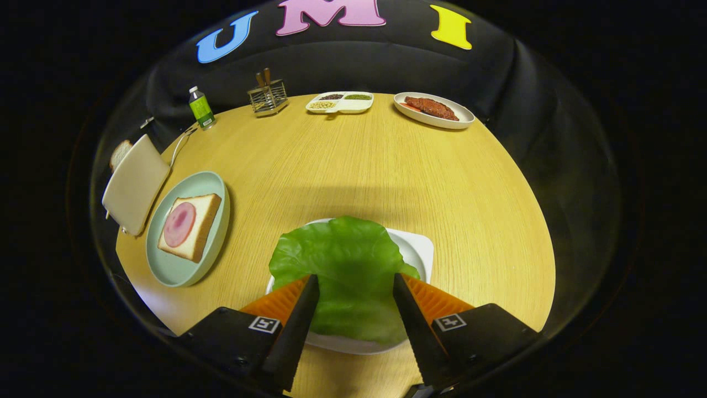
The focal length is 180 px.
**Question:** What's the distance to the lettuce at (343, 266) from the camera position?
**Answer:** 14.2 cm.

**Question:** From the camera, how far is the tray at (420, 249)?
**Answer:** 16.6 cm.

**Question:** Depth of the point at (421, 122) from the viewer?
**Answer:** 34.7 cm.

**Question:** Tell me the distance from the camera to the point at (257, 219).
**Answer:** 20.1 cm.

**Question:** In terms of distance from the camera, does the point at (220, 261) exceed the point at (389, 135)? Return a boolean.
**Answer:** False

